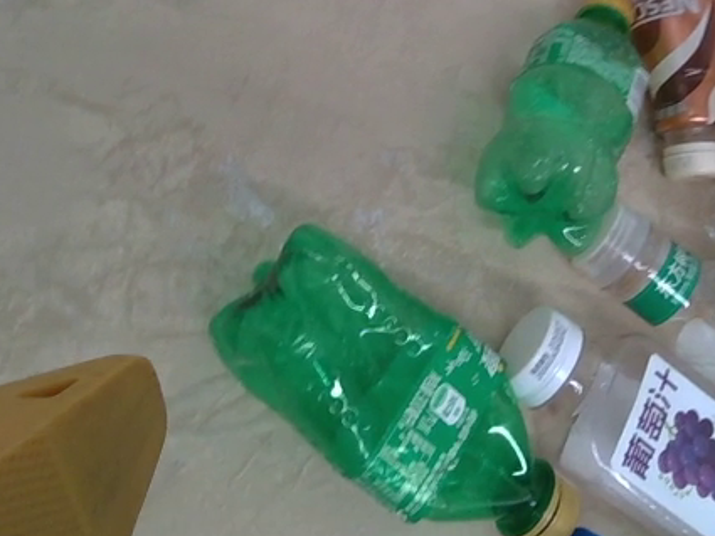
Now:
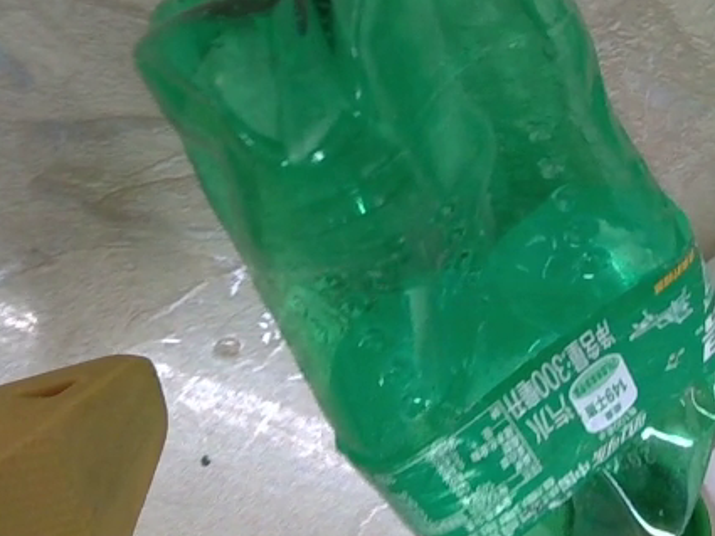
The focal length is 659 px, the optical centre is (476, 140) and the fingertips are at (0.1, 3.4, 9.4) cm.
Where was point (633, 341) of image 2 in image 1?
[449, 375]
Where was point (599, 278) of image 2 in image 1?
[420, 354]
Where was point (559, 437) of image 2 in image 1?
[436, 430]
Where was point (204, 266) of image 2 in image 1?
[255, 442]
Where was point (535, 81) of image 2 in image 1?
[360, 293]
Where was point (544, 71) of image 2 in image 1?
[361, 283]
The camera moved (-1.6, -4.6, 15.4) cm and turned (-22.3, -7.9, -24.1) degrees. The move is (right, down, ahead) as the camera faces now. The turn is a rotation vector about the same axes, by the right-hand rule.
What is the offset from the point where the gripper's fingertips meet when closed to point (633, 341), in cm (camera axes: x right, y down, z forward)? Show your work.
Same point in image 1: (449, 375)
Lens distortion: small
Corrected for the turn = (449, 375) rotated by (22.3, 7.9, 24.1) degrees = (501, 105)
Disparity in y = 105 - 341 = -236 px
Pixels from centre = 105 - 140 = -35 px
Depth = (focal length * move down - pixels from centre * move ahead) / disparity = (659 * (-4.6) - (-35) * 15.4) / (-236) = (-3031.4 - (-539)) / (-236) = -2492.4 / (-236) = 10.6 cm
Right of the camera = (x - centre x) * depth / focal length = (633 - 476) * 10.6 / 659 = 2.5 cm
Down from the camera = (y - centre y) * depth / focal length = (341 - 140) * 10.6 / 659 = 3.2 cm
From the fingertips = (right, down, depth) - fingertips = (2.5, 3.2, 10.6) - (0.1, 3.4, 9.4) = (2.4, -0.2, 1.2) cm
Would the fingertips close on that exact spot? maybe
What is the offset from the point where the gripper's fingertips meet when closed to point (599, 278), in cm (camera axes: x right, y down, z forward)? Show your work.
Same point in image 1: (420, 354)
Lens distortion: small
Corrected for the turn = (420, 354) rotated by (22.3, 7.9, 24.1) degrees = (484, 76)
Disparity in y = 76 - 278 = -202 px
Pixels from centre = 76 - 140 = -64 px
Depth = (focal length * move down - pixels from centre * move ahead) / disparity = (659 * (-4.6) - (-64) * 15.4) / (-202) = (-3031.4 - (-985.6)) / (-202) = -2045.8 / (-202) = 10.1 cm
Right of the camera = (x - centre x) * depth / focal length = (599 - 476) * 10.1 / 659 = 1.9 cm
Down from the camera = (y - centre y) * depth / focal length = (278 - 140) * 10.1 / 659 = 2.1 cm
From the fingertips = (right, down, depth) - fingertips = (1.9, 2.1, 10.1) - (0.1, 3.4, 9.4) = (1.8, -1.3, 0.7) cm
Would the fingertips close on that exact spot? maybe
